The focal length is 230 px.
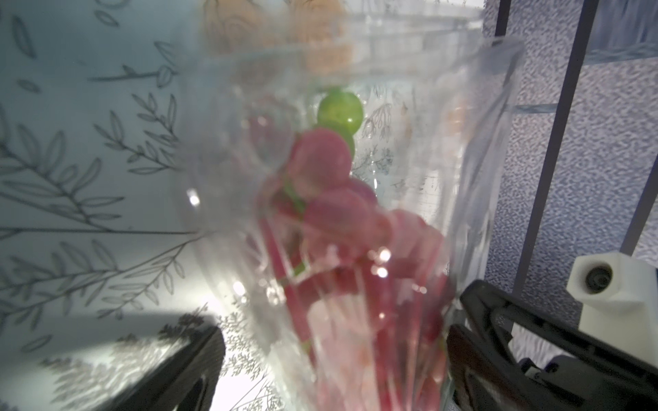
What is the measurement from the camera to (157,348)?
0.081 meters

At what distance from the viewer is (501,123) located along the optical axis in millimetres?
344

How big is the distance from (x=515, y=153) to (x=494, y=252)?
15.6cm

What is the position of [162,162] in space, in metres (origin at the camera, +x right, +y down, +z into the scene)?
(-0.053, -0.012, 0.072)

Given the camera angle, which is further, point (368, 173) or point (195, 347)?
point (368, 173)

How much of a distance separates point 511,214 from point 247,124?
42.3 centimetres

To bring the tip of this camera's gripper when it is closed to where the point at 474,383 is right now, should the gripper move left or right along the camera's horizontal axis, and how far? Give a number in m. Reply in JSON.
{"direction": "right", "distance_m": 0.048}

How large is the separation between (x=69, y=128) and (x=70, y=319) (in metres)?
0.048

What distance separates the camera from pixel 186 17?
0.226 ft

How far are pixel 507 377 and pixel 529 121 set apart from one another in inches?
14.87

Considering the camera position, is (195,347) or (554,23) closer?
(195,347)

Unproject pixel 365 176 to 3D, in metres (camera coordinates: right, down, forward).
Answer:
(0.022, -0.017, 0.156)

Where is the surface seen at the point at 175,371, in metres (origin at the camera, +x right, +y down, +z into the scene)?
(-0.050, 0.050, 0.073)

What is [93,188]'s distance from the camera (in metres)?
0.062

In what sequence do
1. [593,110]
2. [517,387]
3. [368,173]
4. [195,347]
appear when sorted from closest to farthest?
1. [517,387]
2. [195,347]
3. [368,173]
4. [593,110]

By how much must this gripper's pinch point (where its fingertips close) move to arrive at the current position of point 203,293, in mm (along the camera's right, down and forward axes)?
(-50, -18, -6)

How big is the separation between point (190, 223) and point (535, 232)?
1.475 ft

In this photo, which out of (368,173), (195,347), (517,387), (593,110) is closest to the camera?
(517,387)

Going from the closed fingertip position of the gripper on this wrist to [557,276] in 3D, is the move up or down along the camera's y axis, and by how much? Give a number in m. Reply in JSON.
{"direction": "down", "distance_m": 0.051}

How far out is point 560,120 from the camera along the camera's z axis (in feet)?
0.995

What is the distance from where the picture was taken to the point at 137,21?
0.062 metres

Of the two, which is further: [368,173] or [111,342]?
[368,173]

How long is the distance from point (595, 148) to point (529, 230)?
126mm

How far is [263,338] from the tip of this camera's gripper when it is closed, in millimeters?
42

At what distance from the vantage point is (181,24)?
69 mm

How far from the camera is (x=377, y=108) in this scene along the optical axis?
151 mm

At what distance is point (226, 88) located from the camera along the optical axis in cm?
8.1
